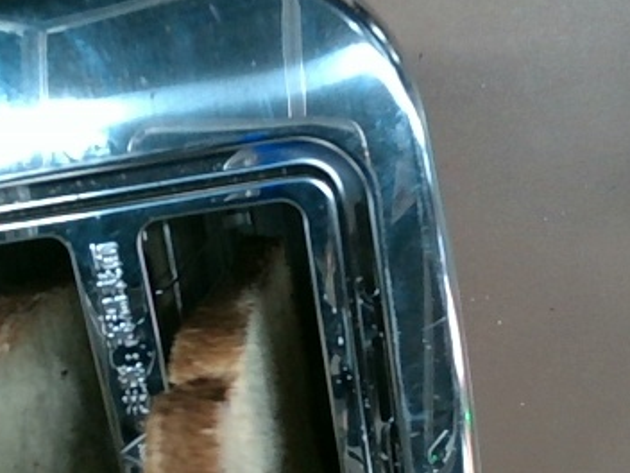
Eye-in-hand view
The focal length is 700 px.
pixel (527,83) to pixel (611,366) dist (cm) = 14.7
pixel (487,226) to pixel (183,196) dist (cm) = 22.2
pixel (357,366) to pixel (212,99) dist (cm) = 6.6
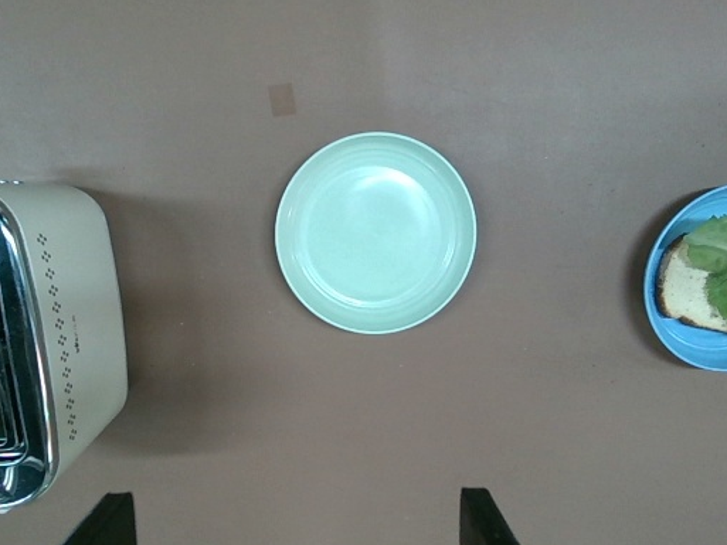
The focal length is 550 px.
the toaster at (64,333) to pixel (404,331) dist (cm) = 32.6
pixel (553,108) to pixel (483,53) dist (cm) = 8.9
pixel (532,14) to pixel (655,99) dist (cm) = 15.3
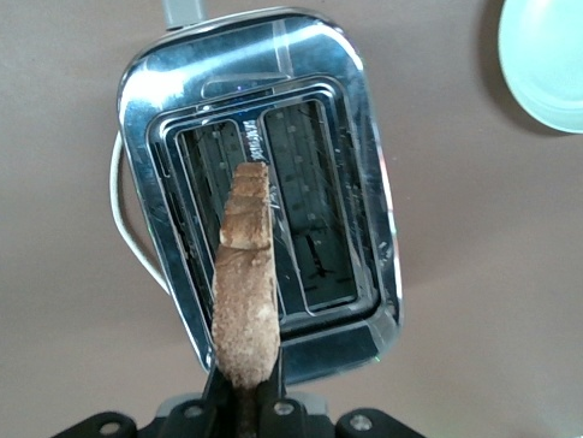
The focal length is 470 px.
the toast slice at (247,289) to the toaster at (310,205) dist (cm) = 16.4
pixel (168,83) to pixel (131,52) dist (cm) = 19.3
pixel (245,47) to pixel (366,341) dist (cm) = 20.8
